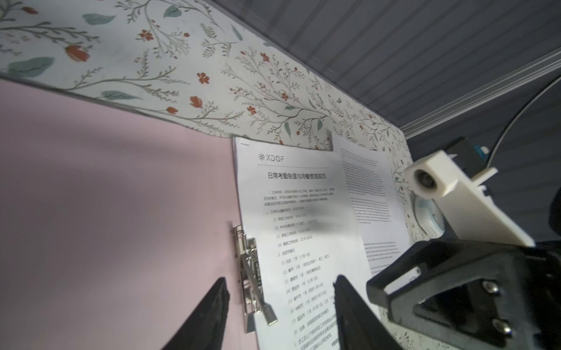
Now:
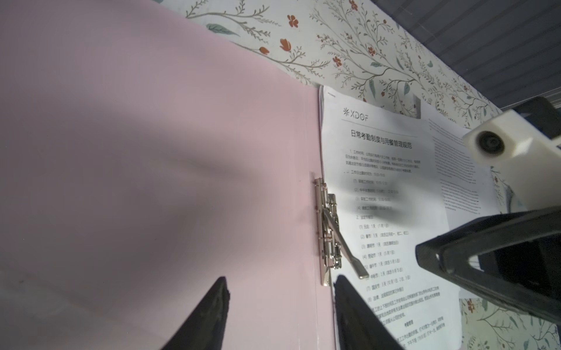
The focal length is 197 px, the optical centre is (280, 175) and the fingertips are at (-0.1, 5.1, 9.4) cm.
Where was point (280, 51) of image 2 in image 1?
[190, 109]
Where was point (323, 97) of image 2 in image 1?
[236, 148]
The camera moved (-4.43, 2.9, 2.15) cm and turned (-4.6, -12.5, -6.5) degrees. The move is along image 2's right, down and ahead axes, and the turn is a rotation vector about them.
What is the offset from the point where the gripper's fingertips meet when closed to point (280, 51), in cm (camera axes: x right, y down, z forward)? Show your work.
Same point in image 1: (190, 109)
Lens distortion: small, but non-square pixels can throw off triangulation
Depth by eye ≈ 22.2 cm
Right of the camera ≈ 0.0 cm
Down from the camera ≈ -13.0 cm
Offset = (right, down, depth) - fingertips = (0.0, -13.0, 22.2) - (-0.1, 5.1, 9.4) = (0.1, -18.1, 12.8) cm
If I closed now, would that point be between the fingertips? no
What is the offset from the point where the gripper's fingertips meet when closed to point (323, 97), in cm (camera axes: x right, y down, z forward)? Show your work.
Same point in image 1: (236, 148)
Lens distortion: small
Without the rotation = (236, 148) rotated by (4.6, 12.5, 6.5) degrees = (283, 130)
Parallax in x = 283 - 323 = -40 px
Pixels from centre = 283 - 280 = 3 px
Depth = (focal length * move right - pixels from centre * move ahead) / parallax = (197 * (-4.43) - 3 * 2.15) / (-40) = (-872.71 - 6.45) / (-40) = -879.16 / (-40) = 22.0 cm
Right of the camera ≈ 4.8 cm
Down from the camera ≈ -8.1 cm
Offset = (right, down, depth) - fingertips = (4.8, -8.1, 22.0) - (-0.1, 5.1, 9.4) = (4.9, -13.2, 12.6) cm
If I closed now, would that point be between the fingertips? no
